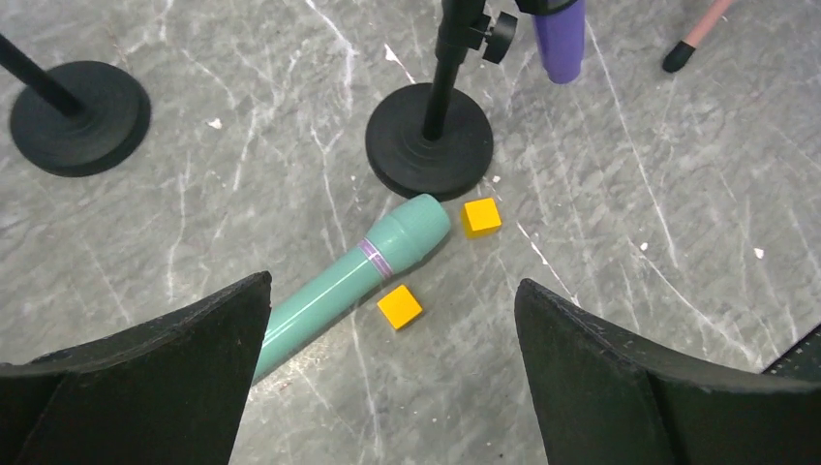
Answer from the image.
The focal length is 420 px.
Query: Along the viewing direction, how far away is the stand @ <80, 111>? [centimeters] Number only.
Result: 35.4
Query: Left or right: where is the stand @ <80, 111> relative to the jaws?
Result: left
Query: Teleop here — fingers closer to the teal microphone or the purple handle?
Result: teal microphone
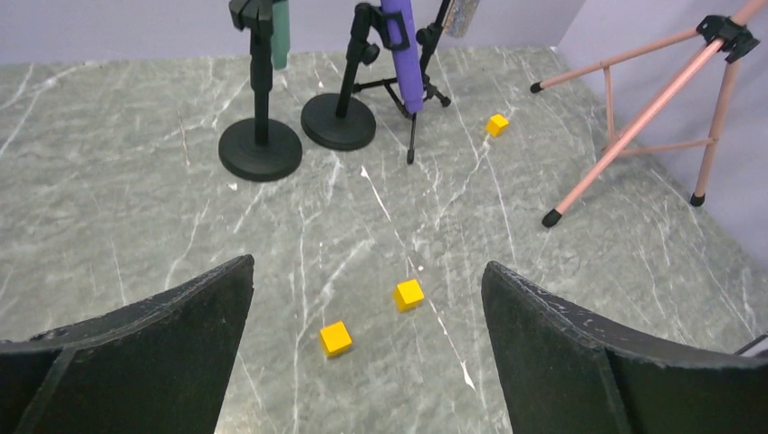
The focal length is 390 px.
Query: Along the viewing direction, how far away is the purple microphone @ <404, 56>? [centimeters] Number only.
Result: 48.0
Query: Left or right: where is the purple microphone @ <404, 56> relative to the jaws?
Result: right
